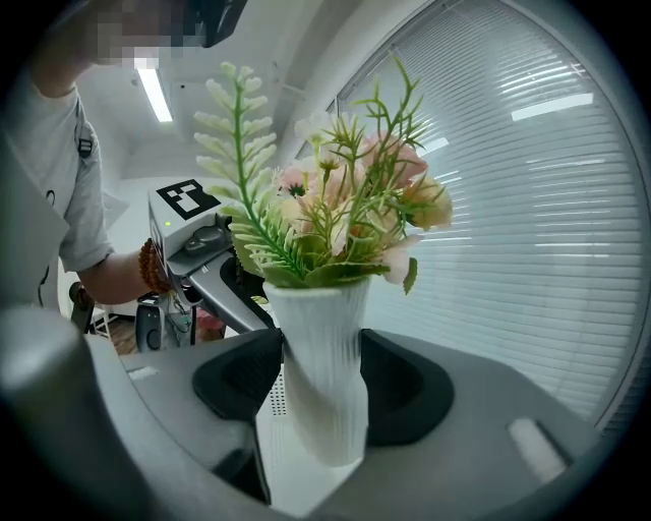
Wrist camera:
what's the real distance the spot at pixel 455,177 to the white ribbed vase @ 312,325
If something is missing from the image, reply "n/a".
0.529 metres

